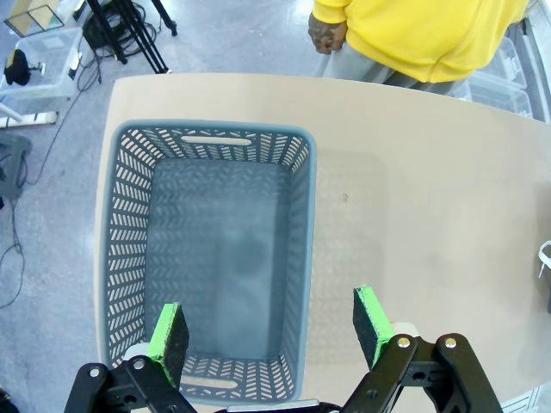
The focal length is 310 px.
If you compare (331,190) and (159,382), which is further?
(331,190)

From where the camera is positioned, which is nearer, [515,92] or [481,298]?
[481,298]

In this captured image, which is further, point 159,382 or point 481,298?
point 481,298

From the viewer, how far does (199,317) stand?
1.356 feet

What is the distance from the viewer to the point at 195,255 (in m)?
0.421

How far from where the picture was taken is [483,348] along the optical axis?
43.1 cm

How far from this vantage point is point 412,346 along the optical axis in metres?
0.090

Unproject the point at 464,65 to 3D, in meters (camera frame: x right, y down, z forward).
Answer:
(0.385, -0.292, 0.503)

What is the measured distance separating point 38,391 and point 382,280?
1926mm

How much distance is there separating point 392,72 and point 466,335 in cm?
56.6

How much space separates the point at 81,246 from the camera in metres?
1.268

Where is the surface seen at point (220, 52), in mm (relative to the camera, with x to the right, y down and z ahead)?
(-263, -759, 1365)

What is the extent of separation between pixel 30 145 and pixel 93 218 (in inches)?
24.29

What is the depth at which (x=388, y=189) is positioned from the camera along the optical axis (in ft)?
1.464

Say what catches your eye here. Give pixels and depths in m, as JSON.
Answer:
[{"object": "bare grey plastic basket", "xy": [130, 259], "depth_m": 0.366}]

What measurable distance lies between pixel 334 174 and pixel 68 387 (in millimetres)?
1716

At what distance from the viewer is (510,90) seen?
137.6 cm

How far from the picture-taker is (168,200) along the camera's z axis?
0.425m
